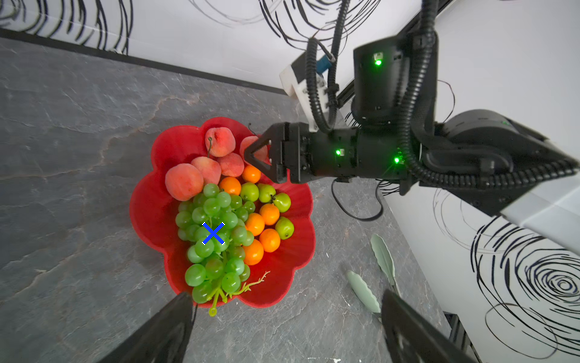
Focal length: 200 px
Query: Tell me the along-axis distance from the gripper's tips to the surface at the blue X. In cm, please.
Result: 11.5
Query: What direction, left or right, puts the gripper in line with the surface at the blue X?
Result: left
